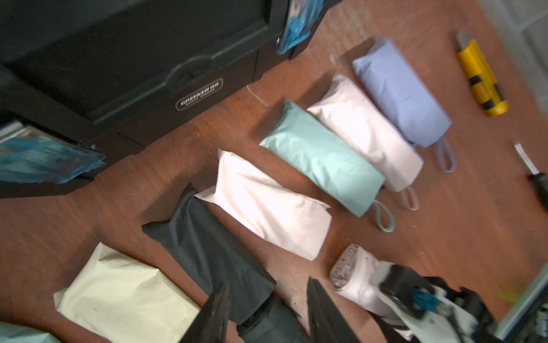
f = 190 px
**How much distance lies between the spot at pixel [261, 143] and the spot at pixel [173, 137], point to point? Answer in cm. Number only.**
12.5

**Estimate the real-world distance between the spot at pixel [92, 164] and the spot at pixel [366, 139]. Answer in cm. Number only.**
32.9

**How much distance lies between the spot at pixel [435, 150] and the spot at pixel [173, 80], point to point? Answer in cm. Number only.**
42.7

